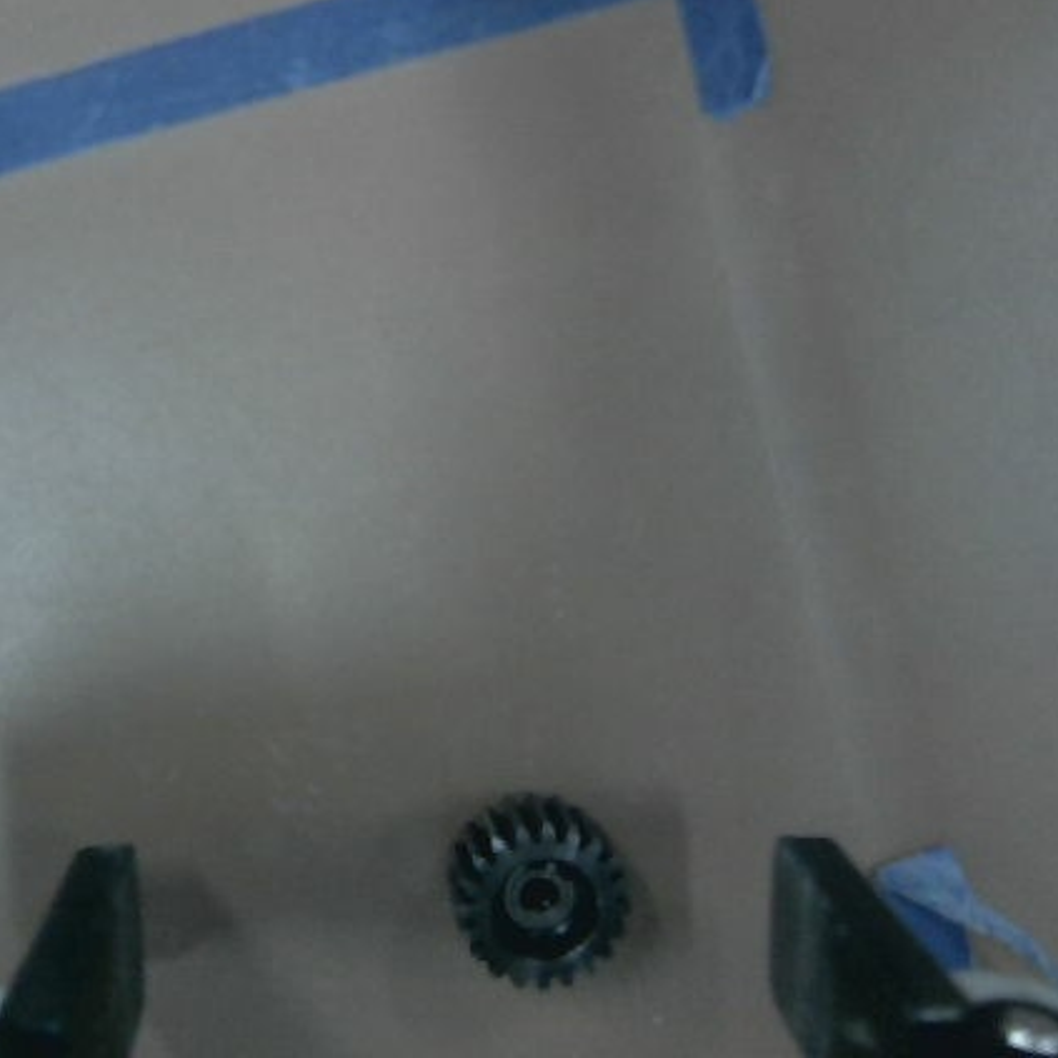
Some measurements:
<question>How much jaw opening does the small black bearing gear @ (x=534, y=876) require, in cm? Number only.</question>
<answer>2.2</answer>
